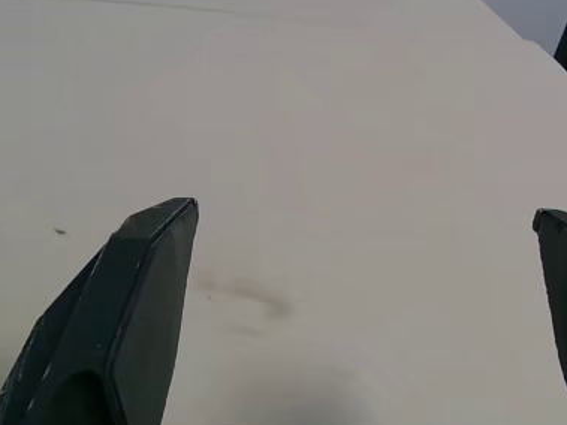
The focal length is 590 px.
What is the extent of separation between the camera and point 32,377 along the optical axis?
0.079m

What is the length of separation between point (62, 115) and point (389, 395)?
0.624 feet

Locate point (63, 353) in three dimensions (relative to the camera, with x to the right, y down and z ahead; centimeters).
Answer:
(-2.9, 1.9, 8.0)

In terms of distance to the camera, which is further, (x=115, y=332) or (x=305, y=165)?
(x=305, y=165)

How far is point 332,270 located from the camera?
20.3 centimetres

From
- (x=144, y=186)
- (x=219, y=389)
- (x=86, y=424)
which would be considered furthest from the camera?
(x=144, y=186)

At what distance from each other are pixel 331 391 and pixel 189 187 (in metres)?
0.104

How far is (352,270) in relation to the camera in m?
0.204

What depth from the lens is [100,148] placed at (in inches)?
9.81

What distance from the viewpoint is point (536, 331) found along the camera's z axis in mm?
191

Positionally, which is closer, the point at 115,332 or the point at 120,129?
the point at 115,332

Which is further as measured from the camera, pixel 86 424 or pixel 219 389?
pixel 219 389

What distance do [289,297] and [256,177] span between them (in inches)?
2.71

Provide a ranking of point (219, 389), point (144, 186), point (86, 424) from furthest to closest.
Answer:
1. point (144, 186)
2. point (219, 389)
3. point (86, 424)

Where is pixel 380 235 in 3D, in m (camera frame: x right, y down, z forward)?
(0.037, 0.009, 0.221)

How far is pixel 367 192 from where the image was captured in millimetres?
243

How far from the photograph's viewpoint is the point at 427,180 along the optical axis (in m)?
0.255

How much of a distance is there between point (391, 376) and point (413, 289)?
3.8cm

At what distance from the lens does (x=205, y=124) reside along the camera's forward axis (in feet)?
0.898

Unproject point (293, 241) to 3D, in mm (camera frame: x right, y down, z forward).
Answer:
(4, 10, 213)

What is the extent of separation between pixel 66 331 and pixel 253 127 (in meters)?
0.201

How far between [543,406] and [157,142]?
17.9 centimetres

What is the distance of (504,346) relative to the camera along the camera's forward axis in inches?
7.24
